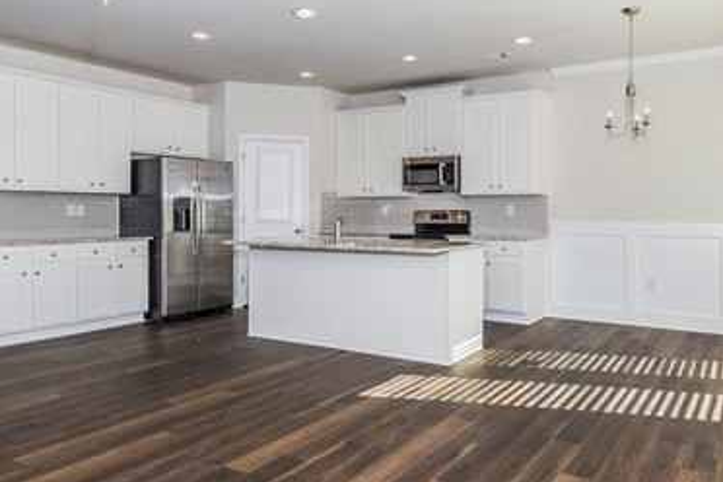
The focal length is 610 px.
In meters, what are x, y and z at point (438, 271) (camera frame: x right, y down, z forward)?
(0.58, 0.22, 4.49)

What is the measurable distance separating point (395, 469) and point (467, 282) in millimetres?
2249

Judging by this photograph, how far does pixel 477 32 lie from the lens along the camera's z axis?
16.5ft

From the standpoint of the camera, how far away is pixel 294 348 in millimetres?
5096

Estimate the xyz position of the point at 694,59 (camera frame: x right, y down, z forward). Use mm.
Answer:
(3161, -1723, 5386)

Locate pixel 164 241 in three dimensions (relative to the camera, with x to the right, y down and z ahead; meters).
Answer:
(-2.00, 0.00, 6.49)

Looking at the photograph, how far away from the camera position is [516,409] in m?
3.49

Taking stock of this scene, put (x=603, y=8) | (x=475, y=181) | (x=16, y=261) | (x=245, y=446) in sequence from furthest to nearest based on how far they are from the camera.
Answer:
(x=475, y=181)
(x=16, y=261)
(x=603, y=8)
(x=245, y=446)

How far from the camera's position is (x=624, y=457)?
9.14ft

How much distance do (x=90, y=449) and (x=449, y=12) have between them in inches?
145

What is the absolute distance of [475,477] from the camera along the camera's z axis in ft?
8.71

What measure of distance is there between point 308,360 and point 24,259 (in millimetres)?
2746

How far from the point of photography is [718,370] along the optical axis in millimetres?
4160

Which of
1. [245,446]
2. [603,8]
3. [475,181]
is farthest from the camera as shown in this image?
[475,181]

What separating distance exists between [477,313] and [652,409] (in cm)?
174

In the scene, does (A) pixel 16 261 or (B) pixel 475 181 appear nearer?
(A) pixel 16 261

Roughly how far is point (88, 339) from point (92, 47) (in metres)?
2.70

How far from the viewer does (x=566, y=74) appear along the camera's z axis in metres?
6.18

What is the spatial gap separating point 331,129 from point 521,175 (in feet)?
8.70

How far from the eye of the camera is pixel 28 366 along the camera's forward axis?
4.82 meters

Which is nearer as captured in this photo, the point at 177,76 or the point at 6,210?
the point at 6,210

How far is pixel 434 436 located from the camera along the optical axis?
10.3 ft

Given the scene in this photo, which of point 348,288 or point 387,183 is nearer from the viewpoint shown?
point 348,288
